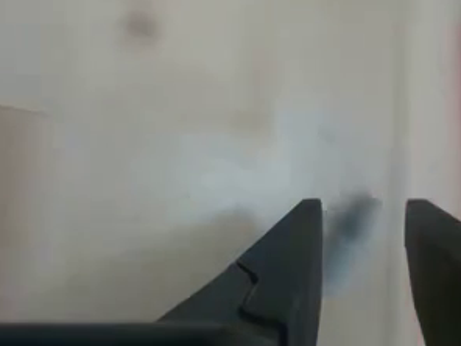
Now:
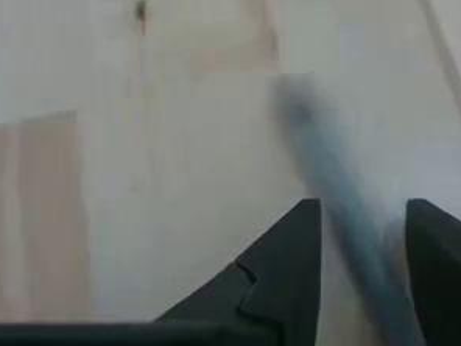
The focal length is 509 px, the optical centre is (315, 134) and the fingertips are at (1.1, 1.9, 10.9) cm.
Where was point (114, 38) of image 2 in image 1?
[105, 47]
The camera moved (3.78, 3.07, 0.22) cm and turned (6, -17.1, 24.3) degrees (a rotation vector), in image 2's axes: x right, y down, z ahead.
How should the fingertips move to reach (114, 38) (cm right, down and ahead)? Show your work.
Same point in image 1: (105, 47)
Lens distortion: small
With the camera's turn undone = (105, 47) rotated by (-6, 17.1, -24.3) degrees = (260, 160)
Shift in x = 260 - 114 = 146 px
Pixels from centre = 260 - 315 = -55 px
Depth = (focal length · move right - pixels from centre · move ahead) / shift = (509 · 3.78 - (-55) · 0.22) / 146 = (1924.02 - (-12.1)) / 146 = 1936.12 / 146 = 13.3 cm
Right of the camera = (x - centre x) · depth / focal length = (114 - 315) · 13.3 / 509 = -5.3 cm
Down from the camera = (y - centre y) · depth / focal length = (38 - 134) · 13.3 / 509 = -2.5 cm
Offset = (right, down, depth) - fingertips = (-5.3, -2.5, 13.3) - (1.1, 1.9, 10.9) = (-6.4, -4.4, 2.4) cm
Between the fingers? no
